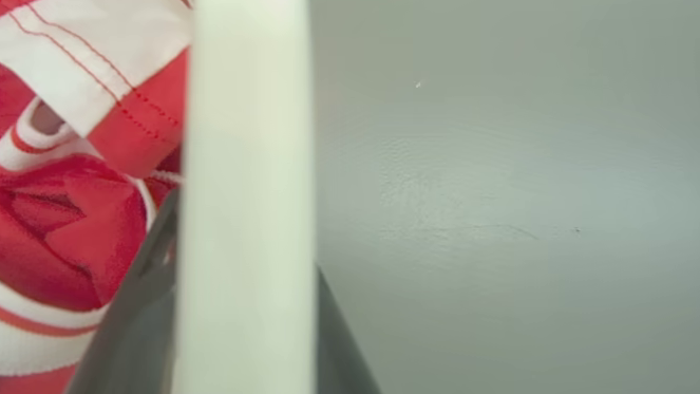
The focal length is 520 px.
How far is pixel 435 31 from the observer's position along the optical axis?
0.299 m

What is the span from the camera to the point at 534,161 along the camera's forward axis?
0.295 m

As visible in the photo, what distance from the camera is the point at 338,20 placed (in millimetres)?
292

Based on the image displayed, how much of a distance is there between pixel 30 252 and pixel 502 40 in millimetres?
259

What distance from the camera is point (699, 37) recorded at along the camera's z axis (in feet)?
0.984

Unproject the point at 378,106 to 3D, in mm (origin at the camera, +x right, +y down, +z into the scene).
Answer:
(15, -50, 292)

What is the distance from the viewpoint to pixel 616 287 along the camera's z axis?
290 mm

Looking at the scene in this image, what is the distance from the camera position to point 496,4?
30.1 centimetres

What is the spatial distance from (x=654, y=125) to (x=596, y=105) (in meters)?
0.030

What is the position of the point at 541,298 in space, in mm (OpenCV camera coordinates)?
(95, 51, 289)

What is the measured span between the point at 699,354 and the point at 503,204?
116 mm

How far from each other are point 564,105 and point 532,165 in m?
0.036

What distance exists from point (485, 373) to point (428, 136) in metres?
0.125

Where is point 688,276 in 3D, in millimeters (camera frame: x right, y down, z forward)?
(165, 39, 291)

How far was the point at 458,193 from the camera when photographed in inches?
11.45

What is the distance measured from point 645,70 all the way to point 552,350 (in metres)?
0.152

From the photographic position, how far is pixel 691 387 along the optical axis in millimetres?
286

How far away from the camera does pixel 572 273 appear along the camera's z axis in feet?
0.953
